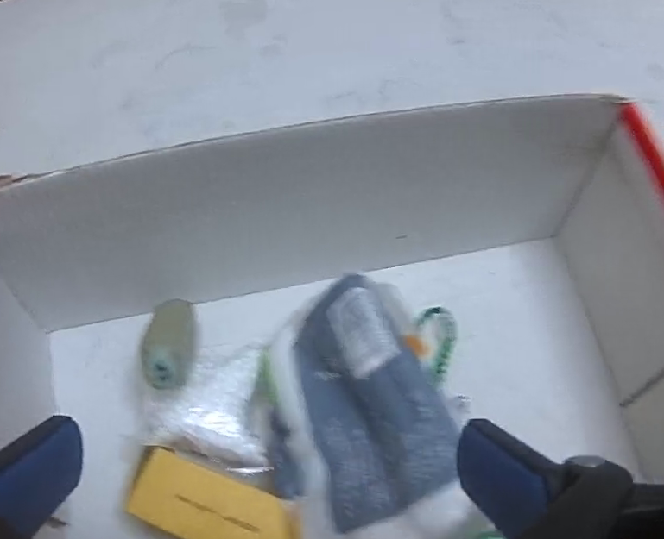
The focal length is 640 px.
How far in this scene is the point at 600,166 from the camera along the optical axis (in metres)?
0.264

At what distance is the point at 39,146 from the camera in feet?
1.129

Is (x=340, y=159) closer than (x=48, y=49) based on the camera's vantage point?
Yes

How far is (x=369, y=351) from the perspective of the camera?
8.74 inches

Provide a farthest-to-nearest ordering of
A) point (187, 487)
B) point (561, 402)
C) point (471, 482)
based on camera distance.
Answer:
point (561, 402) → point (187, 487) → point (471, 482)

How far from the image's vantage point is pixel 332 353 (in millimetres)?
234

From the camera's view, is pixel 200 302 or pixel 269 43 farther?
pixel 269 43

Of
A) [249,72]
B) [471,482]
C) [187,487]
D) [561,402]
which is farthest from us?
[249,72]

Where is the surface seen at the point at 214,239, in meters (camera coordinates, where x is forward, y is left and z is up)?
(0.259, 0.047, 0.012)

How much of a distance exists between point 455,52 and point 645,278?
0.705 ft

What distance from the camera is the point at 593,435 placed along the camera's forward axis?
0.897ft

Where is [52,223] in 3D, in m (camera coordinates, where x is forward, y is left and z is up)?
(0.224, 0.104, 0.017)

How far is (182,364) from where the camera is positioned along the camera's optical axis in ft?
0.827

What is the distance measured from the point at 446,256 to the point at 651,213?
10.9 cm

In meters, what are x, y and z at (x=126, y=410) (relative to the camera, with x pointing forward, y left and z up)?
(0.271, 0.090, -0.063)

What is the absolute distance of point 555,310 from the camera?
0.993ft

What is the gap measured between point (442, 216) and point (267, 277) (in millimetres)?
83

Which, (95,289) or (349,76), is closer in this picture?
(95,289)

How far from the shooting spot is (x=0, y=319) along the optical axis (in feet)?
0.735

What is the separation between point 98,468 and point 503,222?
216 millimetres

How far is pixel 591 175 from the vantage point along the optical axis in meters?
0.272

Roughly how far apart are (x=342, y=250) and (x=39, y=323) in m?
0.143

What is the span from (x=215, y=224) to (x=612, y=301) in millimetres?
179
